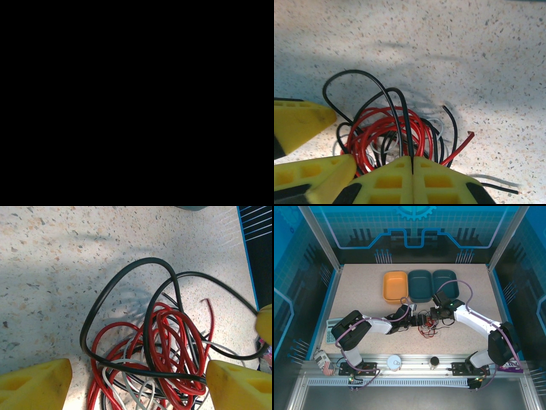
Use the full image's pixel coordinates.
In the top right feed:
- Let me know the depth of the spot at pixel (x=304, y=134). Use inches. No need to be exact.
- 7 inches
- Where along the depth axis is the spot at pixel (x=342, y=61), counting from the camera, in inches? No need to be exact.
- 8 inches
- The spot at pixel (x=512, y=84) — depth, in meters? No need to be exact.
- 0.16 meters
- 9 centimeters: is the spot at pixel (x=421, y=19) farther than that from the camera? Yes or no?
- yes
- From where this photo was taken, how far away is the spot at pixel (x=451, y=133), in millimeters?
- 175 millimeters
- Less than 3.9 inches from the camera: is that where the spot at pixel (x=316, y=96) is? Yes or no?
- no
